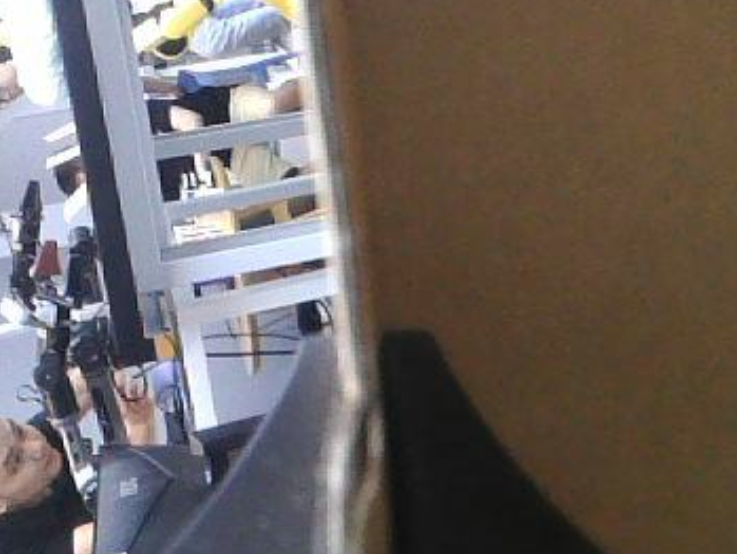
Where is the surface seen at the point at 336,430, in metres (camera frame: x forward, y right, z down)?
(0.096, -0.003, 0.013)

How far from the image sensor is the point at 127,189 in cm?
174.0

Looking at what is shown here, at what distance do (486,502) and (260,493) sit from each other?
0.018 m

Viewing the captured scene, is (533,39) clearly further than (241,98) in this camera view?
No

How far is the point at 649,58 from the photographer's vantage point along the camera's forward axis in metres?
0.153

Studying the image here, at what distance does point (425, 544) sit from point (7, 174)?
17.735 feet

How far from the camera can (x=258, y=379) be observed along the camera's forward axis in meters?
3.486

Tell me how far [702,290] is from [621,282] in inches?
0.52

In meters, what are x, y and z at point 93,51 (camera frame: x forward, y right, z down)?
(1.606, -0.431, -0.352)

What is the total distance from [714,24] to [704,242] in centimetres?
3.3

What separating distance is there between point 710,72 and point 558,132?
0.081 ft

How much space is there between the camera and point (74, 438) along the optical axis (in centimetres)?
209.6

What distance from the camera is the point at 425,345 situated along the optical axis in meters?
0.113

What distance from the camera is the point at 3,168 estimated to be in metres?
5.132

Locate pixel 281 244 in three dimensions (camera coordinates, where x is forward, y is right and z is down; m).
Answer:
(1.898, -0.157, -0.059)

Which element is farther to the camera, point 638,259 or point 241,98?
point 241,98

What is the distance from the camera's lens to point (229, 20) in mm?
3406

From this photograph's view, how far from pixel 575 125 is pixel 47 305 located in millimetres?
1955

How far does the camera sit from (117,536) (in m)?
1.611

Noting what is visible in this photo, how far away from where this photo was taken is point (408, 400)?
0.331 ft
